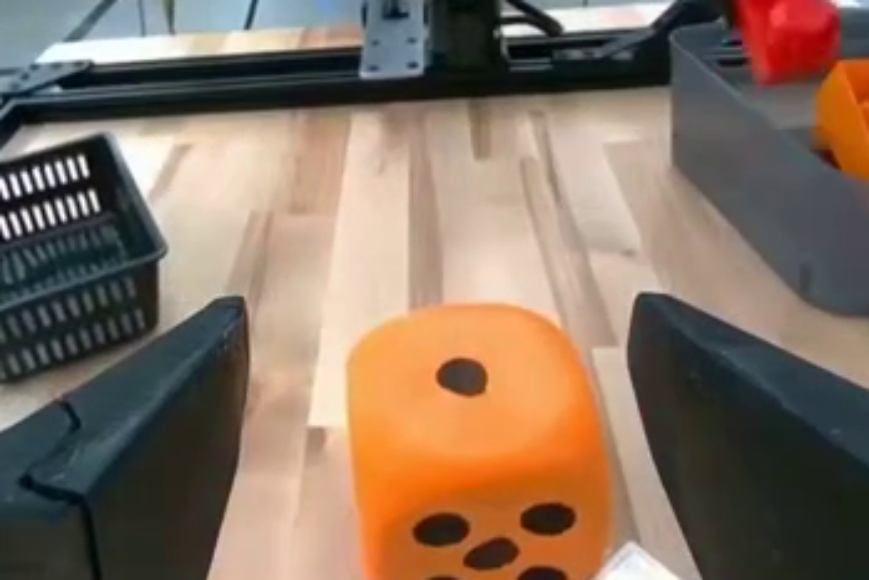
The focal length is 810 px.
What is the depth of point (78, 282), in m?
0.375
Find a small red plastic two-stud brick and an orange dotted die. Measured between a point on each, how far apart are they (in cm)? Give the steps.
Small red plastic two-stud brick: pixel (788, 8), depth ~ 32.8 cm
Orange dotted die: pixel (481, 494), depth ~ 23.8 cm
Offset in the image plane ~ 21.4 cm
Depth offset = 32.8 - 23.8 = 9.0 cm
Distance = sqrt(offset in the image plane**2 + depth offset**2) = sqrt(21.4**2 + 9.0**2) = 23.2 cm
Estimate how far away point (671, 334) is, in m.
0.093
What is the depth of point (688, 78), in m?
0.473
